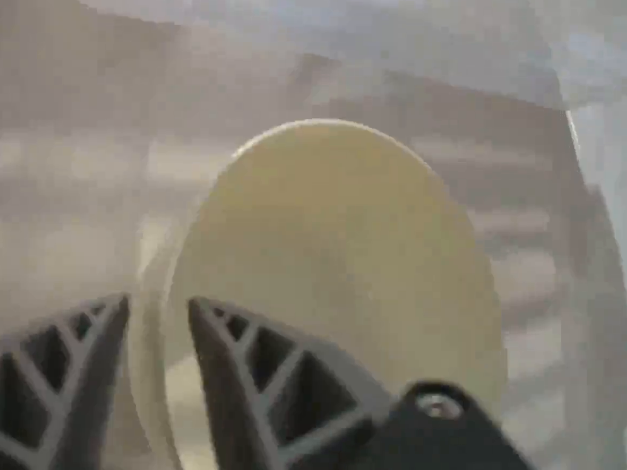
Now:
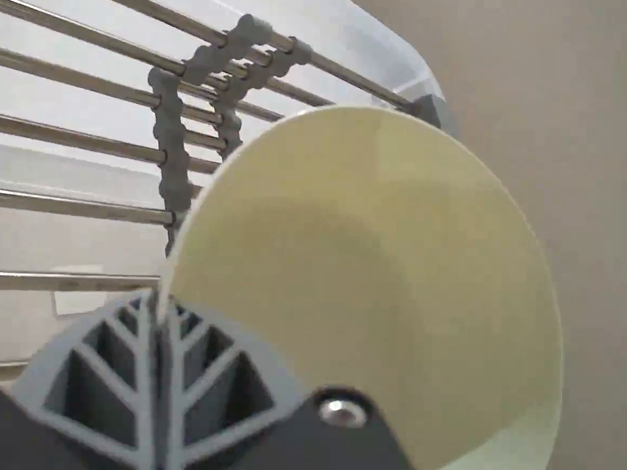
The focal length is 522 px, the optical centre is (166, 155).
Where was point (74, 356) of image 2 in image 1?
on the gripper
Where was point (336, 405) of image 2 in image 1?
on the gripper
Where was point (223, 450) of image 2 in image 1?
on the gripper
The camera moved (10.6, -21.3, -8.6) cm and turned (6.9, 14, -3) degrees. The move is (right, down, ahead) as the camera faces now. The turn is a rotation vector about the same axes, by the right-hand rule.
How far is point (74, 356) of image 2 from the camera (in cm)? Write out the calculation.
In image 1: it moves with the camera, so can't triangulate
Estimated depth ≈ 9.5 cm
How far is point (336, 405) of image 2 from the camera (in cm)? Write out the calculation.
In image 1: it moves with the camera, so can't triangulate
Estimated depth ≈ 7.5 cm
